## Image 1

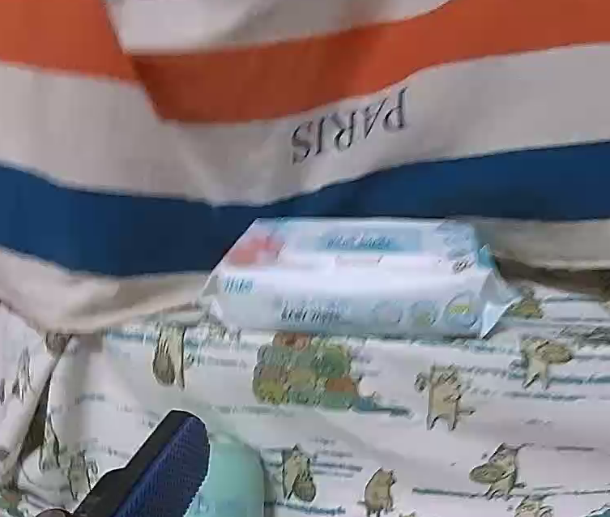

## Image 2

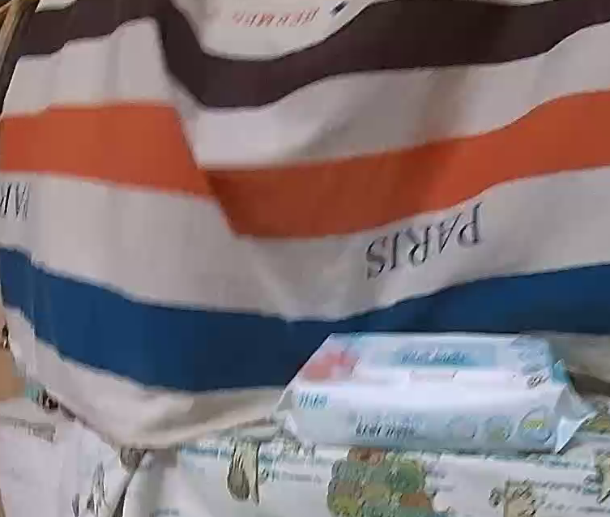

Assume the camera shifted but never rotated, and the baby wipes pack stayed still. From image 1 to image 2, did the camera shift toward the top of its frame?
yes

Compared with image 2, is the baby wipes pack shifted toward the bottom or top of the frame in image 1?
top

